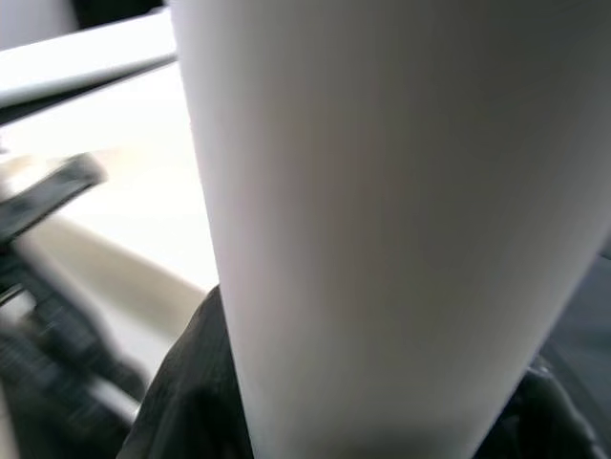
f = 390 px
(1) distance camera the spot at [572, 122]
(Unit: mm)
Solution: 44 mm.
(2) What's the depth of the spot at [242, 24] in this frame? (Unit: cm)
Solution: 4.3 cm.
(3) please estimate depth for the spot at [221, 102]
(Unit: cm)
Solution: 4.9 cm.
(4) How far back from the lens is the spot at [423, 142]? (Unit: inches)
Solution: 1.8 in.
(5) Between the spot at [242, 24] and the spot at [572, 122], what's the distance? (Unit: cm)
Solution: 3.8 cm.
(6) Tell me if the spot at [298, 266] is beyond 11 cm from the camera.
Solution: No.
